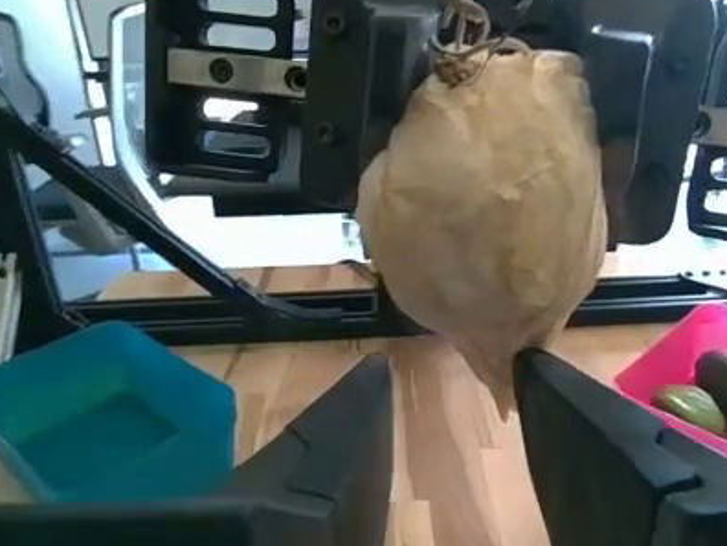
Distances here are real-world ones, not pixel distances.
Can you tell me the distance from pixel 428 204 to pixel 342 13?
5.6 cm

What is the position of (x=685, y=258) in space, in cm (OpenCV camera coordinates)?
(40.4, -1.8, 71.5)

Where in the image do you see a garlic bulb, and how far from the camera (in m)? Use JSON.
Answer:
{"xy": [487, 186], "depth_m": 0.099}

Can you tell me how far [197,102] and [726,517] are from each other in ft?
0.522

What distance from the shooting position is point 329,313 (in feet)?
2.032

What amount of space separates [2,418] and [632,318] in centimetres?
57.8

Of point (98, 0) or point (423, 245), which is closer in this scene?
point (423, 245)

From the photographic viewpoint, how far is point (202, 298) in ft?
2.170

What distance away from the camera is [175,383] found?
486 millimetres

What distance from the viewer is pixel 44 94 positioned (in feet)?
10.341

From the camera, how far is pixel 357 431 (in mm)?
74

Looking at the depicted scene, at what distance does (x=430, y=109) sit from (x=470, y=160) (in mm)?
13

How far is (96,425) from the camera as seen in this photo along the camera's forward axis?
0.509m

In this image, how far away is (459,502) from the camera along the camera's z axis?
1.342ft

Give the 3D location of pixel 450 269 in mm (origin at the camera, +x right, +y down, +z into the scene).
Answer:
(15, -1, 104)

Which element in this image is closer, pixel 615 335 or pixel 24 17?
pixel 615 335

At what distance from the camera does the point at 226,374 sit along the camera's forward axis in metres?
0.568

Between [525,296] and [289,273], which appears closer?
[525,296]
